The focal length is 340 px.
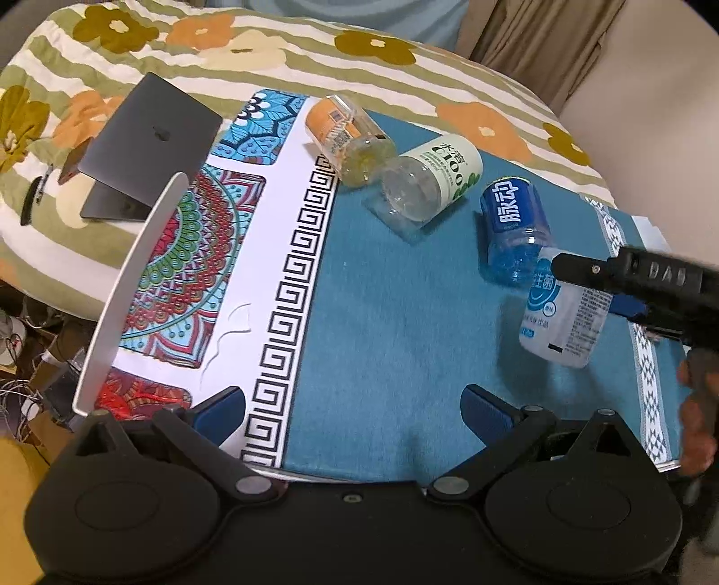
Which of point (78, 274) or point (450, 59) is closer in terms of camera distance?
point (78, 274)

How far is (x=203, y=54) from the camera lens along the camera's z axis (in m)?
0.658

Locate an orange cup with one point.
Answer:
(348, 140)

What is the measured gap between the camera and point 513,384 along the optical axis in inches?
9.79

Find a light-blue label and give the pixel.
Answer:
[562,315]

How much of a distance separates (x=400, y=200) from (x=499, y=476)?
0.234 meters

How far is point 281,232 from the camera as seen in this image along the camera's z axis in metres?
0.258

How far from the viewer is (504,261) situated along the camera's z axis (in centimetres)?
26.2

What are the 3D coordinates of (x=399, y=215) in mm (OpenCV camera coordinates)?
(39, -83, 276)

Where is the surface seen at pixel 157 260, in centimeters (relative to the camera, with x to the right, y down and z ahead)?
(-14.1, -3.8, 21.1)

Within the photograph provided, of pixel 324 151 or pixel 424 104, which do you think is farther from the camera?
pixel 424 104

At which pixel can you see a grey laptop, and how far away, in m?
[144,144], 0.412 m

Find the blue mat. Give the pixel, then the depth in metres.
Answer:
[382, 315], 0.248 metres

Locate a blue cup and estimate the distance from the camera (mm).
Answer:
(515, 225), 249 mm

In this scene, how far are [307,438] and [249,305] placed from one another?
9.9cm

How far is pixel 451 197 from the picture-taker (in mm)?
263

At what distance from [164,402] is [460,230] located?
0.285 m

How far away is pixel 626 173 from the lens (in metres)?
0.787

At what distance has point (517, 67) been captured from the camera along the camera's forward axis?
3.365 feet

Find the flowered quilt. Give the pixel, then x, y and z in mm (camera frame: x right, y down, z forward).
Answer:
(270, 50), at (-225, -713, 684)

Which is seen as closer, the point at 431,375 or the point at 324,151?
the point at 431,375

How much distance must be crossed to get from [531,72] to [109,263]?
1.646 m

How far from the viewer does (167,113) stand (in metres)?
0.455
